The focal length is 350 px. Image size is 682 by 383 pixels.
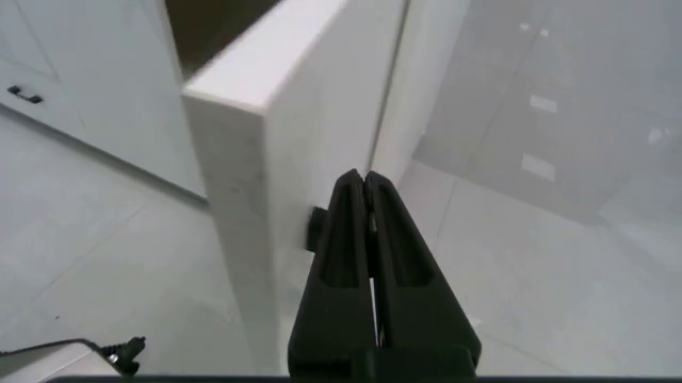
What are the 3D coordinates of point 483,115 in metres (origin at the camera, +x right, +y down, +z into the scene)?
(0.430, -0.231, 1.033)

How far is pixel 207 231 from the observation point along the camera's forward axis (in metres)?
0.917

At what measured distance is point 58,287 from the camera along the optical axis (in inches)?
31.43

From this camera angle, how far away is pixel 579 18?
0.792 metres

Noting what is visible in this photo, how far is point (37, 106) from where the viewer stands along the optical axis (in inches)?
40.11

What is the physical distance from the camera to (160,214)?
945 millimetres

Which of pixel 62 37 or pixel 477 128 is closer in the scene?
pixel 62 37

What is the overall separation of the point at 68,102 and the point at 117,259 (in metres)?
0.436

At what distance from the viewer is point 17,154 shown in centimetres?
105.9

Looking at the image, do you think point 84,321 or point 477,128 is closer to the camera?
point 84,321

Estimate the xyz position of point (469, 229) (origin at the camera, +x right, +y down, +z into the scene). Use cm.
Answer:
(37.9, 10.7, 100.9)

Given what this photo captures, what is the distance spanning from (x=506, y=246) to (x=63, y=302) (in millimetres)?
1116

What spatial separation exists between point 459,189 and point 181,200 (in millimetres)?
838

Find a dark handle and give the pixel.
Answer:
[315,227]

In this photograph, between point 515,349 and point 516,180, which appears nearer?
point 515,349

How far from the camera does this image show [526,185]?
1.118 m

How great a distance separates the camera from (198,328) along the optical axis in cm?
75.9

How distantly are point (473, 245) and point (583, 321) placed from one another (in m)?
0.309
